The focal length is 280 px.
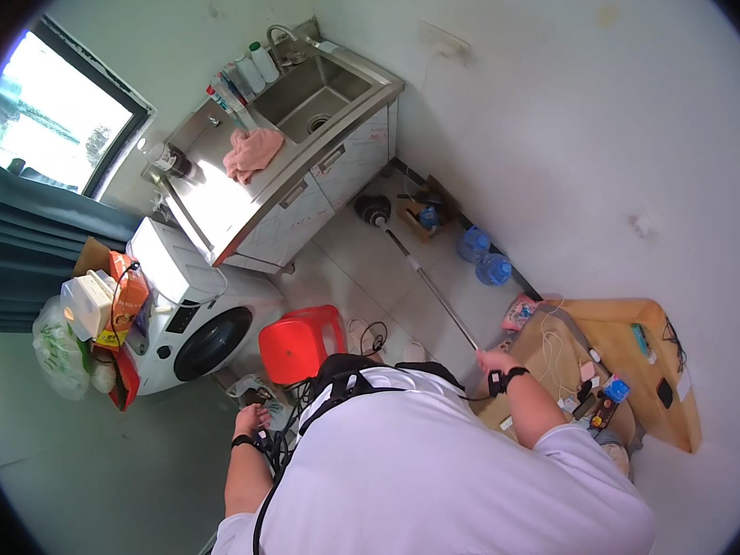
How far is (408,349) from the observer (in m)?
1.351

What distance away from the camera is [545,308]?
1158mm

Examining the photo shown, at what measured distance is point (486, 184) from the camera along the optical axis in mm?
965

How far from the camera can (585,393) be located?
0.890 meters

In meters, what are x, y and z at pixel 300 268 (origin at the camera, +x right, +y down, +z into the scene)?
(-0.367, -0.049, 1.470)

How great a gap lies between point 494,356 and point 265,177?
2.684 ft

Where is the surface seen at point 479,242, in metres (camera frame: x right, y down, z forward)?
(0.488, -0.157, 1.194)

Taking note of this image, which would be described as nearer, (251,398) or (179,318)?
(179,318)

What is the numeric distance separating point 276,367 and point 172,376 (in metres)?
0.452

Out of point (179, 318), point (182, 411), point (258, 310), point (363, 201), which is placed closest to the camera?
point (179, 318)

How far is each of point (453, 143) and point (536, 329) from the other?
83.0 cm

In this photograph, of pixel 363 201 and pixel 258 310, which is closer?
pixel 258 310

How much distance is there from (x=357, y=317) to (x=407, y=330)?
0.261 meters

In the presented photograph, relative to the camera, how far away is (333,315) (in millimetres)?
1359

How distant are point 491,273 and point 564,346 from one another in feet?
1.494

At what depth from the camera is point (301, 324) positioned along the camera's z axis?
104.4 cm

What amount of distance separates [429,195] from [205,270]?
3.417 feet

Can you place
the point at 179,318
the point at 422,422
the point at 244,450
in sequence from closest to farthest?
the point at 422,422, the point at 244,450, the point at 179,318

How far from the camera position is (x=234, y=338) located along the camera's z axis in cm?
121.2

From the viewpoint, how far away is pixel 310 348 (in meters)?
1.019

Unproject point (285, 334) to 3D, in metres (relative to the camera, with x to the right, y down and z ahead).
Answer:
(-0.321, 0.214, 1.023)

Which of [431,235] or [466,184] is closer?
[466,184]

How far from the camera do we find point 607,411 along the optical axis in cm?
84.7
